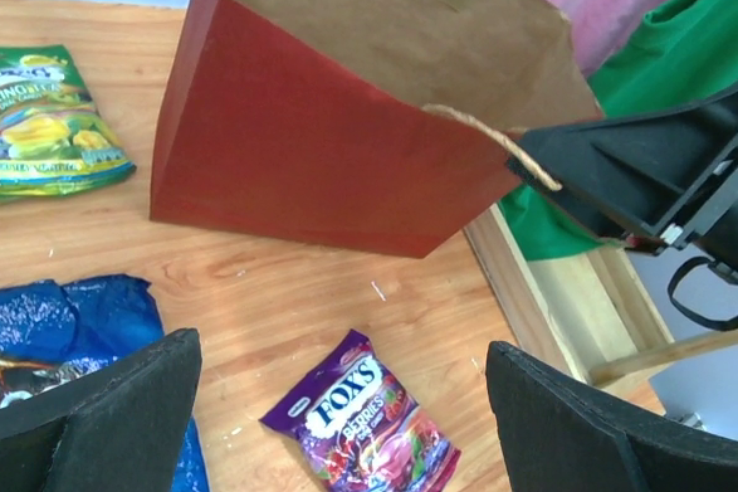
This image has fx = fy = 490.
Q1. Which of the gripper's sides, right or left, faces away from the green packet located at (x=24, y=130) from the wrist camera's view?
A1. right

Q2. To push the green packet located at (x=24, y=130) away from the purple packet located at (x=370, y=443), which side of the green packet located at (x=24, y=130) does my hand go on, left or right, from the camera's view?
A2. right

